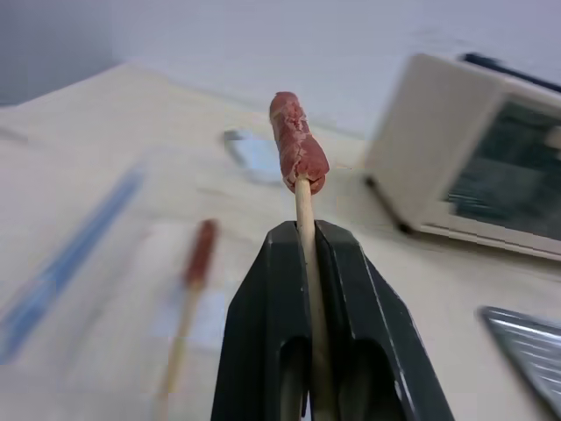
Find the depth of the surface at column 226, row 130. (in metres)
0.538 metres
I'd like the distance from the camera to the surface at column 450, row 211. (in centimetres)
38.5 centimetres
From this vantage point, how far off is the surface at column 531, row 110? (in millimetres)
321 millimetres
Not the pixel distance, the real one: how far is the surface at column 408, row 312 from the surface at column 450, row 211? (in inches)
14.3 inches
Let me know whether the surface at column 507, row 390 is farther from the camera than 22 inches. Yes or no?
no
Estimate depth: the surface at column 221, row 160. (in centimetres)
44.0 centimetres
